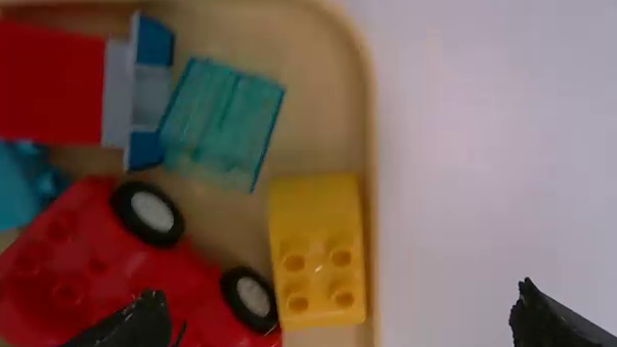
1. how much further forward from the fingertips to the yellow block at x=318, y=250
Close to 1.7 in.
